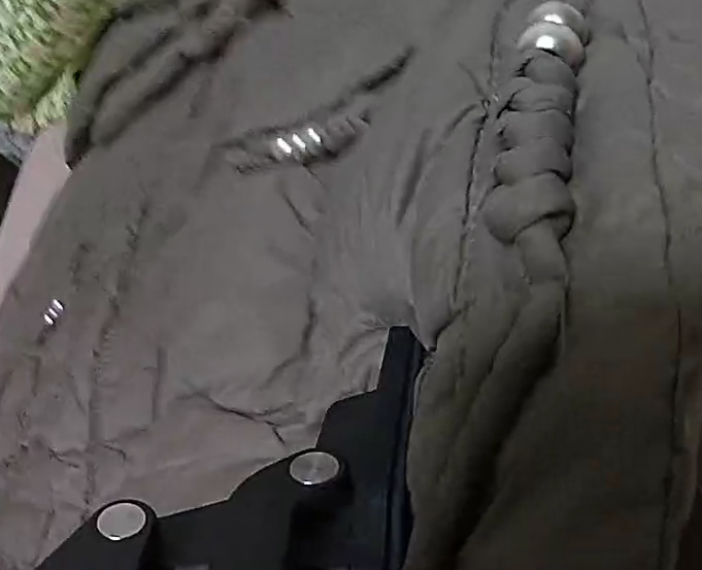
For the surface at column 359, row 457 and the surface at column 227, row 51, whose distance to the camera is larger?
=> the surface at column 227, row 51
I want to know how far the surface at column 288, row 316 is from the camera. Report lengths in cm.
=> 19.2 centimetres
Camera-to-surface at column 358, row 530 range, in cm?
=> 7.9 centimetres
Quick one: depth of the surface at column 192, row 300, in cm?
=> 23.6 centimetres
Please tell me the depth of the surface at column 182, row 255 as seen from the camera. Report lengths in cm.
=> 26.0 centimetres
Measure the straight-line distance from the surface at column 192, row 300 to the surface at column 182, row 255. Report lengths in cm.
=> 3.2 centimetres
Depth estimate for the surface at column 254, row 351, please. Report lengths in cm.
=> 19.4 centimetres
